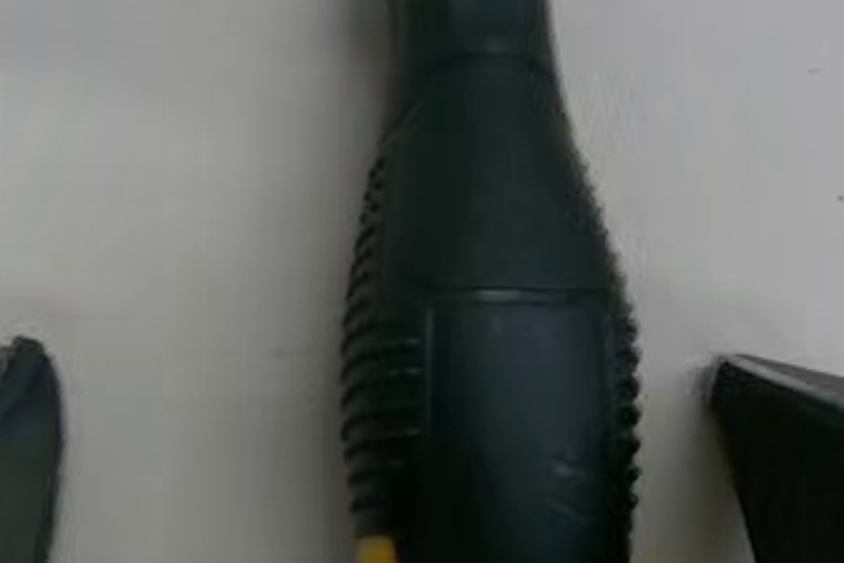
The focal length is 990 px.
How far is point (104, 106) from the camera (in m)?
0.11
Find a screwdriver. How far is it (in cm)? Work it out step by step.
Pixel: (486, 433)
Edges: (350, 275), (619, 275)
Size in the image = 619 − 350 = 269 px
Actual size ≈ 2.4 cm
Depth = focal length × actual size ÷ size in the image = 990 × 2.4 ÷ 269 = 8.8 cm
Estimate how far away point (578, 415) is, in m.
0.08
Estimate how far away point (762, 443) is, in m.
0.09
